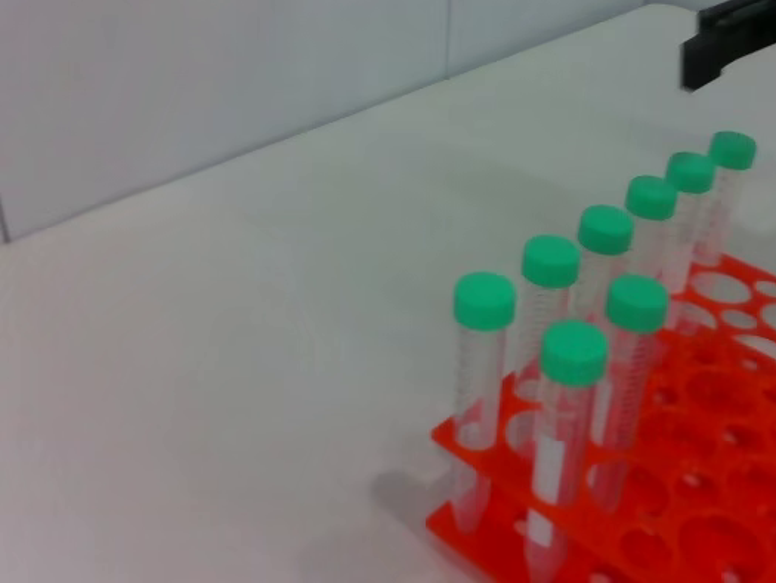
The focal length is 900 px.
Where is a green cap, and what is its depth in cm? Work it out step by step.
Pixel: (572, 345)
Edges: (541, 354), (606, 354)
Size in the image = 606 - 541 = 65 px
Physical size ~ 2.0 cm
Depth = focal length * physical size / size in the image = 900 * 2.0 / 65 = 27.7 cm
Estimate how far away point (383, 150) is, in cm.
66.0
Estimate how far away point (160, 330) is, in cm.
45.9
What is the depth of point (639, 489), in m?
0.337
